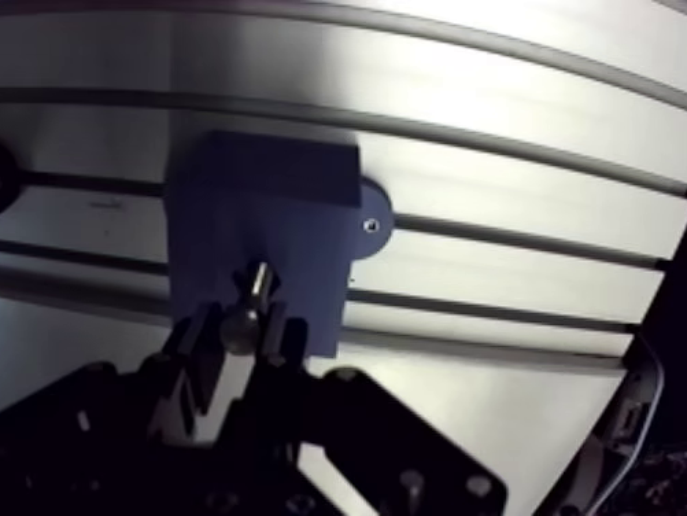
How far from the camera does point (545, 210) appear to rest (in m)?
0.267

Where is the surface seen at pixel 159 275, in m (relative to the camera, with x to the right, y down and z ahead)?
(-0.108, 0.010, 0.297)

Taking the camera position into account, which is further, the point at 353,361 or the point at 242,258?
the point at 353,361

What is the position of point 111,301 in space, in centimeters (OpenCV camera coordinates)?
(-14.3, 2.6, 30.2)

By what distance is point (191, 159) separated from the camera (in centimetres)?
21.4

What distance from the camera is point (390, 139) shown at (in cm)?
25.0

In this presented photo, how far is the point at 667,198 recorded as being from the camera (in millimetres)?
260

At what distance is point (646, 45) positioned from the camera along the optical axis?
217mm

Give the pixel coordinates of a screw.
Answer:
[372,227]

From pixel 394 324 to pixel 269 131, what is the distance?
0.134 meters

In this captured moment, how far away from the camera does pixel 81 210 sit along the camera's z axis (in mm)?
273

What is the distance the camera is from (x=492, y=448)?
1.154 feet

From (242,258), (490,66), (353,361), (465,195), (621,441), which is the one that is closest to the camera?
(242,258)

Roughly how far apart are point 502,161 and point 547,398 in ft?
0.553

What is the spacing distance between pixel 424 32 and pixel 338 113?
0.190 ft

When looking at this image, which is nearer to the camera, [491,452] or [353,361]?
[353,361]

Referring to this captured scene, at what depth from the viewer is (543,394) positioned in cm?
32.2
